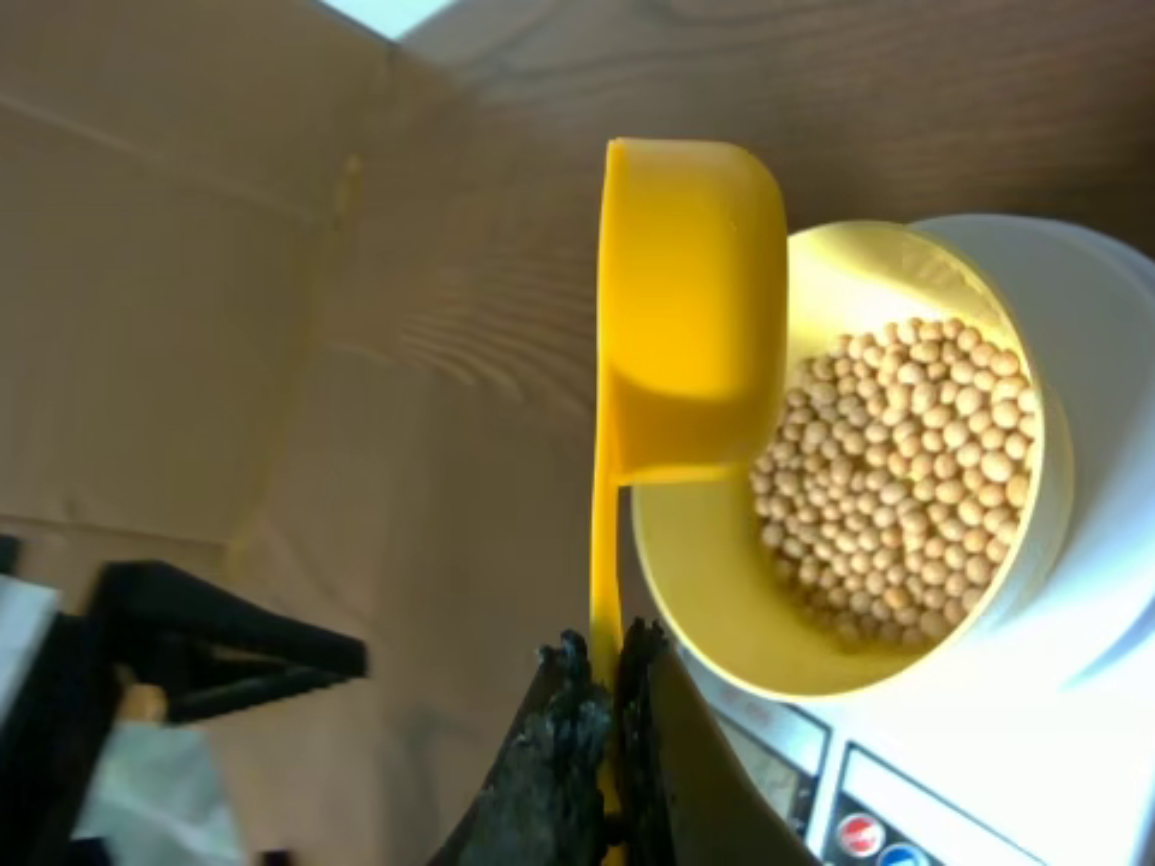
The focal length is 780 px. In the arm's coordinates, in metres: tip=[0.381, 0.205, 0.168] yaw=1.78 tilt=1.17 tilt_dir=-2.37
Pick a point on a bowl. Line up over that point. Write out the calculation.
Bowl: at (874, 275)
Going straight down, the gripper lands at: (1098, 767)
Offset right in the image ~ -0.001 m
Offset up in the image ~ 0.115 m
Image right, in the arm's axes = (cos(yaw), sin(yaw)) = (cos(1.78), sin(1.78)) = (-0.208, 0.978)
Image up, in the arm's axes = (-sin(yaw), cos(yaw)) = (-0.978, -0.208)
Move = offset right * image right + offset up * image up = -0.001 * (-0.208, 0.978) + 0.115 * (-0.978, -0.208) = (-0.112, -0.025) m
Target = tip + move = (0.381, 0.205) + (-0.112, -0.025) = (0.269, 0.180) m
Distance to move = sqrt((-0.112)**2 + (-0.025)**2) = 0.115 m
Lined up already (within 0.02 m)? 0.115 >= 0.02, so no
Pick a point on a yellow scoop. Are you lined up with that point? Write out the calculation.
Yellow scoop: at (694, 220)
Going straight down, the gripper lands at: (1098, 767)
Offset right in the image ~ 0.019 m (measured in the arm's xy plane; from this camera angle, the point appears left of the landing spot)
Offset up in the image ~ 0.066 m
Image right, in the arm's axes = (cos(yaw), sin(yaw)) = (cos(1.78), sin(1.78)) = (-0.208, 0.978)
Image up, in the arm's axes = (-sin(yaw), cos(yaw)) = (-0.978, -0.208)
Move = offset right * image right + offset up * image up = 0.019 * (-0.208, 0.978) + 0.066 * (-0.978, -0.208) = (-0.069, 0.005) m
Target = tip + move = (0.381, 0.205) + (-0.069, 0.005) = (0.312, 0.210) m
Distance to move = sqrt((-0.069)**2 + 0.005**2) = 0.069 m
Lined up (within 0.02 m)? 0.069 >= 0.02, so no
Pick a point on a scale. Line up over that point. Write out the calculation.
Scale: at (1004, 766)
Going straight down, the gripper lands at: (1098, 767)
Offset right in the image ~ -0.021 m
Offset up in the image ~ 0.001 m
Image right, in the arm's axes = (cos(yaw), sin(yaw)) = (cos(1.78), sin(1.78)) = (-0.208, 0.978)
Image up, in the arm's axes = (-sin(yaw), cos(yaw)) = (-0.978, -0.208)
Move = offset right * image right + offset up * image up = -0.021 * (-0.208, 0.978) + 0.001 * (-0.978, -0.208) = (0.003, -0.021) m
Target = tip + move = (0.381, 0.205) + (0.003, -0.021) = (0.384, 0.184) m
Distance to move = sqrt(0.003**2 + (-0.021)**2) = 0.021 m
Lined up already (within 0.02 m)? 0.021 >= 0.02, so no
